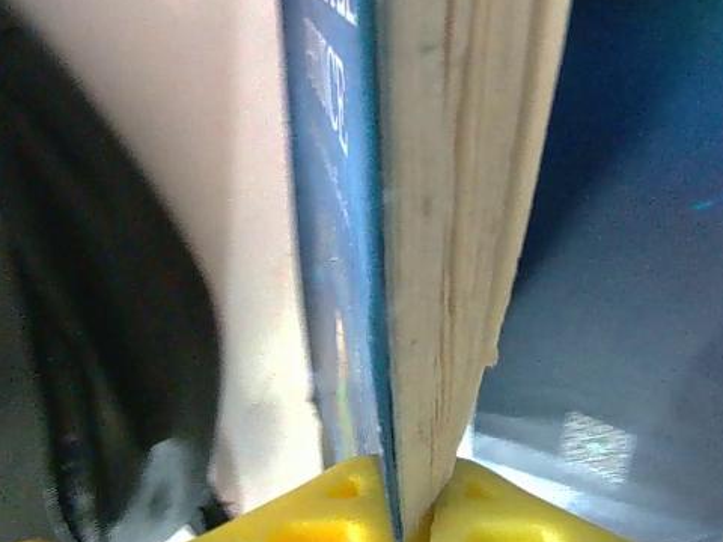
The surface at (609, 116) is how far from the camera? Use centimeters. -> 14.3
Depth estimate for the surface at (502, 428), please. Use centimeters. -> 19.3
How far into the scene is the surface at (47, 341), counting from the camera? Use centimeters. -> 22.1
